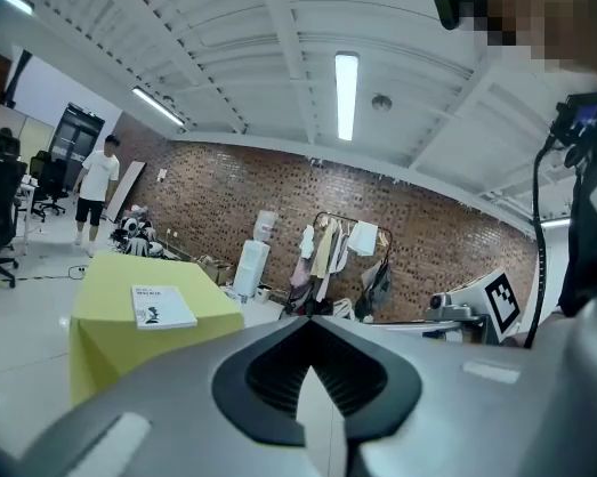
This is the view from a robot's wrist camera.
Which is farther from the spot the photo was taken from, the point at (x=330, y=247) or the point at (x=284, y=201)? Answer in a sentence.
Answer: Of the point at (x=330, y=247) and the point at (x=284, y=201), the one with the larger depth is the point at (x=284, y=201).
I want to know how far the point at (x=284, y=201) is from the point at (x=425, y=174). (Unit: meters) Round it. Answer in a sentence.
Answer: The distance of the point at (x=284, y=201) from the point at (x=425, y=174) is about 2.4 m.
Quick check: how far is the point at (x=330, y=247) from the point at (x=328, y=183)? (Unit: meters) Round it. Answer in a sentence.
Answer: distance from the point at (x=330, y=247) to the point at (x=328, y=183) is roughly 1.2 m
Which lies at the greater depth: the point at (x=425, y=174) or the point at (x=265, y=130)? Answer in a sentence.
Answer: Of the point at (x=425, y=174) and the point at (x=265, y=130), the more distant from the viewpoint is the point at (x=265, y=130).
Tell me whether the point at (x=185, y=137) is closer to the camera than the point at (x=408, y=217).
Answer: no
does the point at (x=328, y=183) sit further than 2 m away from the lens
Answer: yes
